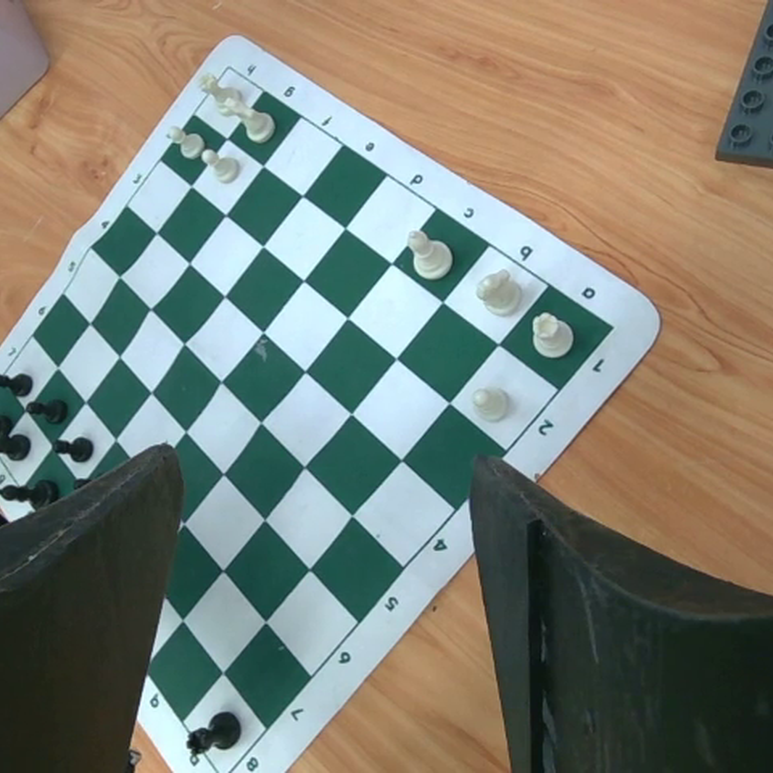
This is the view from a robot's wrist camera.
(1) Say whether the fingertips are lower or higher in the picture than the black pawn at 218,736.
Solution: Higher.
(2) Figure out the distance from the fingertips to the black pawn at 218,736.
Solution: Roughly 264 millimeters.
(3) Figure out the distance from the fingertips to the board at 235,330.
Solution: Roughly 262 millimeters.
